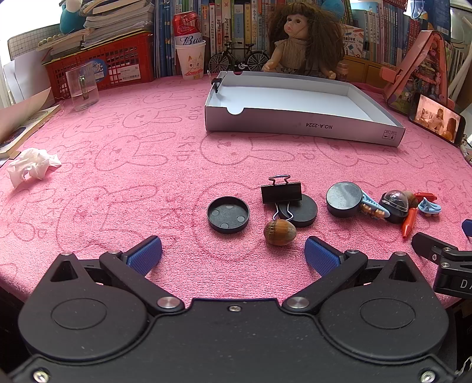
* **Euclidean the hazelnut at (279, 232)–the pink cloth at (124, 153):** 20.9 centimetres.
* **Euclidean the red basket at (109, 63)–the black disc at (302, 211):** 63.1 centimetres.
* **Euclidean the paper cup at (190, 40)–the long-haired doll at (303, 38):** 26.8 centimetres.
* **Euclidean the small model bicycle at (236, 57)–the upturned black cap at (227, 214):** 52.7 centimetres.
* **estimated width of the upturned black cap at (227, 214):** 3.3 centimetres.
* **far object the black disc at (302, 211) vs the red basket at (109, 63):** The red basket.
